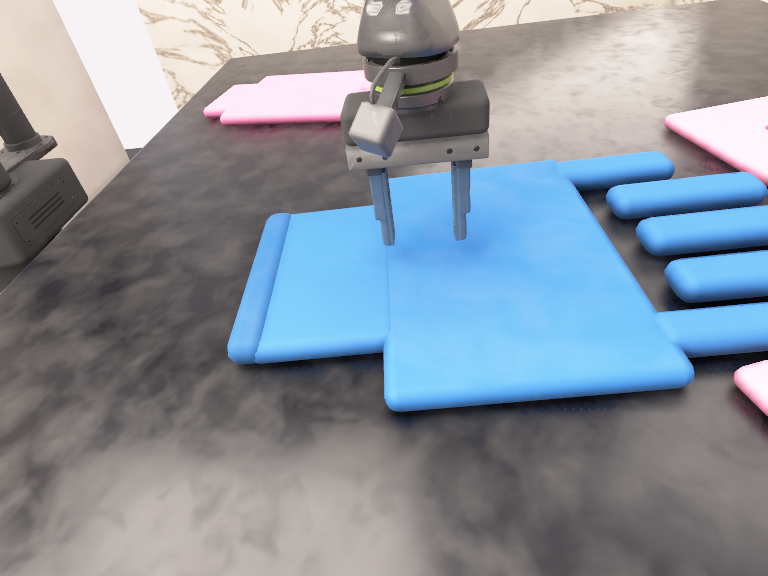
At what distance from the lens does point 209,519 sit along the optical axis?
1.038 ft

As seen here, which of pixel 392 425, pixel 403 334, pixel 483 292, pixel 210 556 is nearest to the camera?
pixel 210 556

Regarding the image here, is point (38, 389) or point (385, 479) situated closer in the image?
point (385, 479)

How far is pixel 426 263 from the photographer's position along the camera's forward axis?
0.46 metres

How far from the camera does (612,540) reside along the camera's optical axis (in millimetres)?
278

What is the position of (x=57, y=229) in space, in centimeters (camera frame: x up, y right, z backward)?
(9.8, -54.9, -82.2)

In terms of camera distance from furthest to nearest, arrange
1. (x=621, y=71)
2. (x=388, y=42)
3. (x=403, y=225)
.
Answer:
(x=621, y=71), (x=403, y=225), (x=388, y=42)

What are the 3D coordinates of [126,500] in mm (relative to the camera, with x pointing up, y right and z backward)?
(-145, -176, -334)

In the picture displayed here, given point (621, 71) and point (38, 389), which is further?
point (621, 71)

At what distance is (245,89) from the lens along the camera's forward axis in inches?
37.71

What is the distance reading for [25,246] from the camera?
75.4cm

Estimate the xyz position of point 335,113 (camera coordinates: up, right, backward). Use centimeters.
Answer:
(28.8, -8.0, -80.6)

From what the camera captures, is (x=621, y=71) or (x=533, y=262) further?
(x=621, y=71)

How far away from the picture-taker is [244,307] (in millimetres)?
437

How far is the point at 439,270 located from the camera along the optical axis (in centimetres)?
45.0

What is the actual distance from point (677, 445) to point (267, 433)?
280 millimetres

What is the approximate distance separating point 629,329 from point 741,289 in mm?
110

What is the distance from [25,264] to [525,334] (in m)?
0.82

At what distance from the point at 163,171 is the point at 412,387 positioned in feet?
1.95

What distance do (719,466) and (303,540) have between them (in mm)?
261

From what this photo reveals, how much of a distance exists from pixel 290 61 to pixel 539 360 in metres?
1.05

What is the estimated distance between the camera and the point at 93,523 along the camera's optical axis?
0.32 metres

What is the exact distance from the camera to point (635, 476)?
0.30 metres
